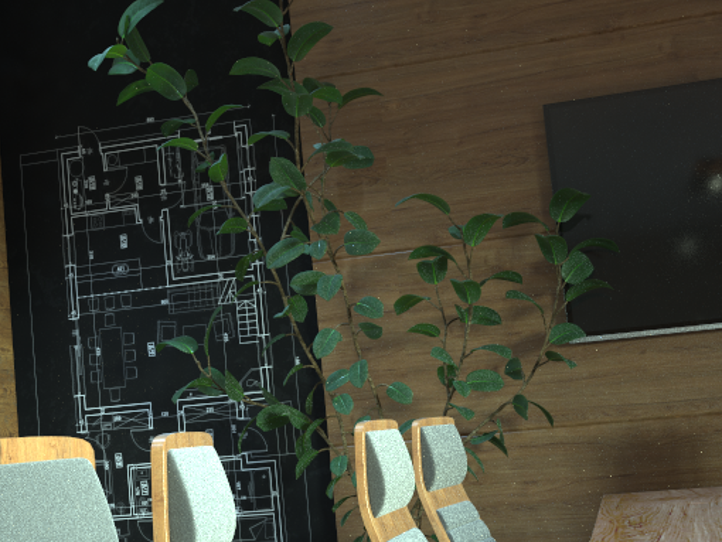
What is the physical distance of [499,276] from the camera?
561 centimetres

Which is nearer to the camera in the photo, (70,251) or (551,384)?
(551,384)

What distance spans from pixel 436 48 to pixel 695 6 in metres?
1.24

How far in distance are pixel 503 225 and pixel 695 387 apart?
1.16 m

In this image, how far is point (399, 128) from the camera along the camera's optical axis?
6344mm

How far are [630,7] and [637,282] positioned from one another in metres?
1.33

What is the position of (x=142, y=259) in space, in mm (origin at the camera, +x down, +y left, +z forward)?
(-61, 1172, 6659)

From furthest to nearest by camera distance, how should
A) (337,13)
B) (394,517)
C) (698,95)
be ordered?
(337,13) → (698,95) → (394,517)

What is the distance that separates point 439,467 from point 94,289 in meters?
3.55

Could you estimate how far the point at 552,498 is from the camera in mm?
6000

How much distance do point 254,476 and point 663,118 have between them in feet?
8.76

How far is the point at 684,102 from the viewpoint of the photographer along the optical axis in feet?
19.7

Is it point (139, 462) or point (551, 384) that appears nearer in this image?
point (551, 384)

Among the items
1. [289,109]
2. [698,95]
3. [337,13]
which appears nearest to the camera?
[289,109]

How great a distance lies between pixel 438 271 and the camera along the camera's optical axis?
224 inches

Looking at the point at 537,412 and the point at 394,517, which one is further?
the point at 537,412

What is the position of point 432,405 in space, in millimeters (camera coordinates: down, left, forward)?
(660, -347, 6162)

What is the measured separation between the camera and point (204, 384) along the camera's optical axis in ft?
19.4

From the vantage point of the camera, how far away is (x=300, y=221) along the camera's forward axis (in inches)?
256

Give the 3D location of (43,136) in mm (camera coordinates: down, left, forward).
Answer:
(-744, 1757, 6856)

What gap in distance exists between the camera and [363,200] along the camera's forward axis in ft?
20.8

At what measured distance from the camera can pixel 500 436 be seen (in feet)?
19.5

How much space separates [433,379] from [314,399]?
0.64 metres
